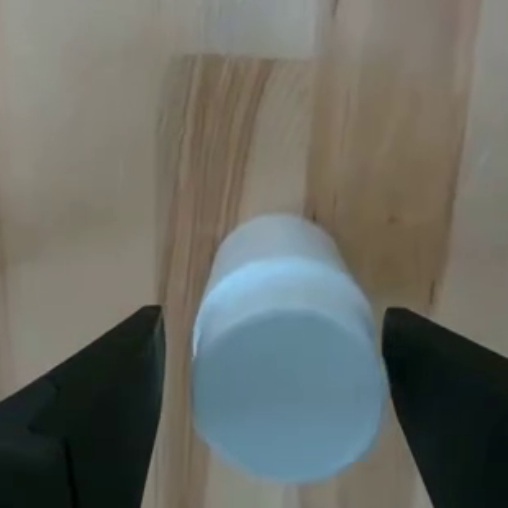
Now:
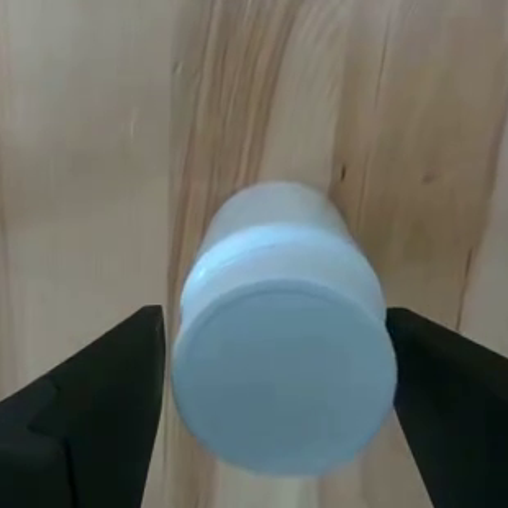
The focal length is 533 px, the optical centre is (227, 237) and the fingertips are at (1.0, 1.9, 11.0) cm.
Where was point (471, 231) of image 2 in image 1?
[432, 266]
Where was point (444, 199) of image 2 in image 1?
[408, 237]
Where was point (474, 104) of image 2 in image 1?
[430, 153]
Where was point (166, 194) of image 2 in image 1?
[153, 234]
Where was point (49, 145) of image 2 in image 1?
[46, 194]
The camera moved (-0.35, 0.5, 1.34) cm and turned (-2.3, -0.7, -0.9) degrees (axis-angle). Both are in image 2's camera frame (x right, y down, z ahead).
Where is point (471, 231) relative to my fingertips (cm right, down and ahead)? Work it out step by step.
Match in image 1: (432, 266)
Lens distortion: small
With the camera's turn undone = (432, 266) rotated by (2.3, 0.7, 0.9) degrees = (439, 248)
Parallax in x = 439 - 471 = -32 px
Pixels from centre = 439 - 227 = 212 px
Depth = (focal length · move right - pixels from centre · move ahead) / parallax = (533 · (-0.35) - 212 · 1.34) / (-32) = (-186.55 - 284.08) / (-32) = -470.63 / (-32) = 14.7 cm
Right of the camera = (x - centre x) · depth / focal length = (471 - 227) · 14.7 / 533 = 6.7 cm
Down from the camera = (y - centre y) · depth / focal length = (231 - 237) · 14.7 / 533 = -0.2 cm
From the fingertips = (right, down, depth) - fingertips = (6.7, -0.2, 14.7) - (1.0, 1.9, 11.0) = (5.7, -2.1, 3.7) cm
Would the fingertips close on that exact spot? no
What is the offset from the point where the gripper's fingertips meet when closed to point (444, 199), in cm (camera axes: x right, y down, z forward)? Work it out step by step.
Match in image 1: (408, 237)
Lens distortion: small, but the parallax is too slight for a reliable depth
Estimated depth ≈ 14.0 cm
Right of the camera = (x - centre x) · depth / focal length = (444 - 227) · 14.0 / 533 = 5.7 cm
Down from the camera = (y - centre y) · depth / focal length = (199 - 237) · 14.0 / 533 = -1.0 cm
From the fingertips = (right, down, depth) - fingertips = (5.7, -1.0, 14.0) - (1.0, 1.9, 11.0) = (4.7, -2.9, 3.0) cm
Would the fingertips close on that exact spot? no
